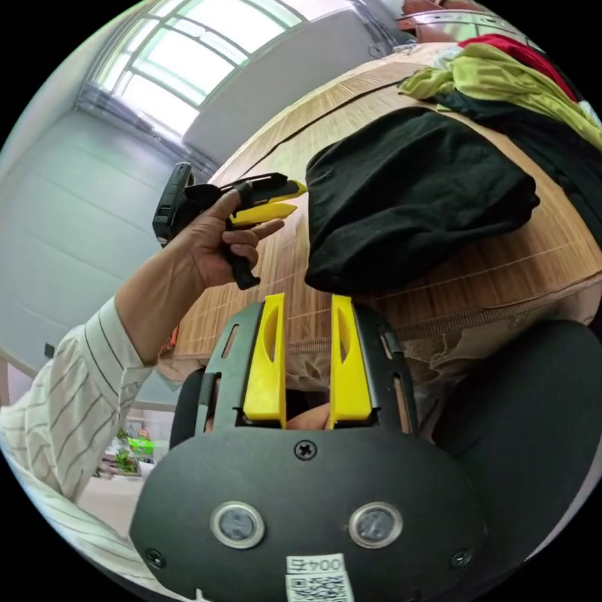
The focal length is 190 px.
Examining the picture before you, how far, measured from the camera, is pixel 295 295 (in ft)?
0.97

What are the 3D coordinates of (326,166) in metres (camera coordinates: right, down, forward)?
(0.044, -0.255, 0.311)

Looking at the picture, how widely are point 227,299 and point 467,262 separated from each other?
0.46 metres

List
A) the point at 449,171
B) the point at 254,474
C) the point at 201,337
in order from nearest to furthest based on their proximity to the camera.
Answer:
the point at 254,474 → the point at 449,171 → the point at 201,337

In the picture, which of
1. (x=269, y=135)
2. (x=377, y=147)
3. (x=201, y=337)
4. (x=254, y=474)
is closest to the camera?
(x=254, y=474)

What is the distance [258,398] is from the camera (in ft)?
0.21

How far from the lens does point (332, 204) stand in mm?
269

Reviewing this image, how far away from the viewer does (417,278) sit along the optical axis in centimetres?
18.2

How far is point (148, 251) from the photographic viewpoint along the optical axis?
1.77 m

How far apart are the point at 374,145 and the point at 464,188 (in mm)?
181

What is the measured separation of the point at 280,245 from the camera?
377mm

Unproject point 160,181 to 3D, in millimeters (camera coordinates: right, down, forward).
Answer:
(-1906, -1610, 1900)

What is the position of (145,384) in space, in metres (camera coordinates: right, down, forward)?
(-1.659, 0.865, 1.527)

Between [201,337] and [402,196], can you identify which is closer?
[402,196]

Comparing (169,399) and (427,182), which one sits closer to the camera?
(427,182)

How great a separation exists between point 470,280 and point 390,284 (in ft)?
0.29

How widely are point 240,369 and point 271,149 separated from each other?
0.99 meters

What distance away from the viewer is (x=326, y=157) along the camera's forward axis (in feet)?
0.98

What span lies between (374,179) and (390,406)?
0.24 metres

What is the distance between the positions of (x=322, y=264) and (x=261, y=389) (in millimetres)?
171

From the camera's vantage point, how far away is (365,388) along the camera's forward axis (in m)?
0.07

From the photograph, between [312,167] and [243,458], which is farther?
[312,167]

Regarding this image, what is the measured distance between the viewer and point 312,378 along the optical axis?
282 mm
